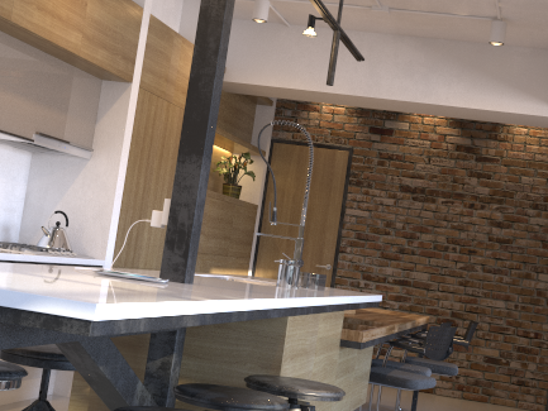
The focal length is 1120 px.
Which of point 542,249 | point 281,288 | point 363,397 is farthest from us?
point 542,249

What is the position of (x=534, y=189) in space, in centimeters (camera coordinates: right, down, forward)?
(235, -15, 1004)

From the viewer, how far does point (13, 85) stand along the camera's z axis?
236 inches

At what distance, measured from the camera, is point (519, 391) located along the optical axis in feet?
32.6

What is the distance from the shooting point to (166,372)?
4.03 meters

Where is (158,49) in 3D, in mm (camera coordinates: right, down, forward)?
(-762, -1033, 7445)

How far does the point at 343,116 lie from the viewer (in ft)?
34.4

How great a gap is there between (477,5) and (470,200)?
312cm

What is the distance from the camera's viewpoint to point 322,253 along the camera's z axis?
10.4 metres

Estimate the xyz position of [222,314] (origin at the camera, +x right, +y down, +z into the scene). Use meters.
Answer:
(-0.15, 0.31, 3.27)

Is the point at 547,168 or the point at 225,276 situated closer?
the point at 225,276

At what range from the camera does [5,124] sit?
596 centimetres

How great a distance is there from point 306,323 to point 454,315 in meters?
5.86

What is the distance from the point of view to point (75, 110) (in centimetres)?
678

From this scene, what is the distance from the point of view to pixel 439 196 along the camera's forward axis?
33.6 feet

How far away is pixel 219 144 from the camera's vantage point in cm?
993

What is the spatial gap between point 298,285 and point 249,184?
498cm

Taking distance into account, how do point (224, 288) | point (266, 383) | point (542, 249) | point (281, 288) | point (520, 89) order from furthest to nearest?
point (542, 249) > point (520, 89) > point (281, 288) > point (224, 288) > point (266, 383)

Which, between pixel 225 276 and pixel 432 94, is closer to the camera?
pixel 225 276

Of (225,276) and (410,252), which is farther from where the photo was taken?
(410,252)

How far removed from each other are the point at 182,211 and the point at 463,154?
6.51 metres

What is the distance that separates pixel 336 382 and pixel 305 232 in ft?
16.9

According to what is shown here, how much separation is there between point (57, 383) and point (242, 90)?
10.7ft
